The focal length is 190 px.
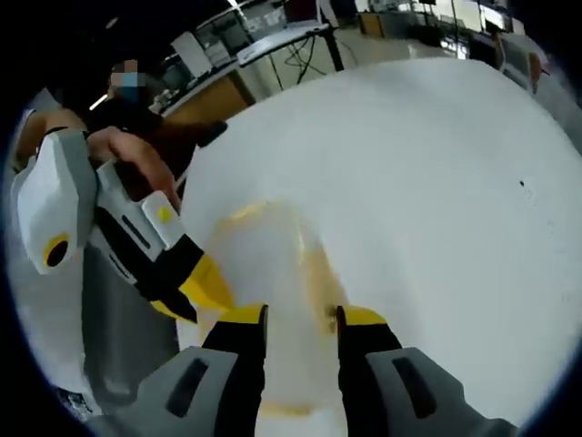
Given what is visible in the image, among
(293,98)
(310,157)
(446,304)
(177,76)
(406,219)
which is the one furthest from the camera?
(177,76)

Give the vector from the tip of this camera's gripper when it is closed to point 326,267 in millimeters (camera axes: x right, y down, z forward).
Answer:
(19, -7, 72)

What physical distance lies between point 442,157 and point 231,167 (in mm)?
358

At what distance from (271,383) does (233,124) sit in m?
0.547

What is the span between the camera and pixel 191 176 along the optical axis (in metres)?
0.399

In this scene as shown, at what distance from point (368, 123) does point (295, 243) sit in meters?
0.231

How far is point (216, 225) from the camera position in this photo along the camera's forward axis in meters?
0.287

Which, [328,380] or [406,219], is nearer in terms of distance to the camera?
[328,380]

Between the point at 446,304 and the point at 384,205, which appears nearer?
the point at 446,304

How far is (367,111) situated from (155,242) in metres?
0.360

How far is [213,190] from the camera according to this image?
1.093 ft

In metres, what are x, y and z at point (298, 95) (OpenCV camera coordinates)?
(0.001, -0.312, 0.404)

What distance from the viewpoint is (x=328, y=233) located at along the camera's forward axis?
217 millimetres

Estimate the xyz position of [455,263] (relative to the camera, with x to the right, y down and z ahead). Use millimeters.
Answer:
(164, 44, 149)

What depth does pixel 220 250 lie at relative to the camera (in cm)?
26.1

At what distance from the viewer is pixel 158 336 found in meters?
0.215

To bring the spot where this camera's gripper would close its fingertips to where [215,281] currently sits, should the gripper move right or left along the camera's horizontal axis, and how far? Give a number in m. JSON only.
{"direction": "left", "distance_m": 0.063}

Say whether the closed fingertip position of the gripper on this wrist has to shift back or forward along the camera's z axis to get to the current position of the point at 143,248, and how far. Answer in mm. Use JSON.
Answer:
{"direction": "back", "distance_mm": 46}

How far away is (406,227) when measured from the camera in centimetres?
18.7

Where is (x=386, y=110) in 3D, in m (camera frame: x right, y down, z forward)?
(0.159, -0.200, 0.280)

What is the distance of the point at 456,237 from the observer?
6.26 inches

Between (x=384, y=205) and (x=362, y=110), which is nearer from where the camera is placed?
(x=384, y=205)

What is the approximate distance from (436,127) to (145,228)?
1.248 ft

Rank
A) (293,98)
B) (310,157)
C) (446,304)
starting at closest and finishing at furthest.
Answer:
(446,304), (310,157), (293,98)

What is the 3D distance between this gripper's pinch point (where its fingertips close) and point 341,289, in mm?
66

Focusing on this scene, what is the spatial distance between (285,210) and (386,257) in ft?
0.452

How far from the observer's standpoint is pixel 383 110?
28.2cm
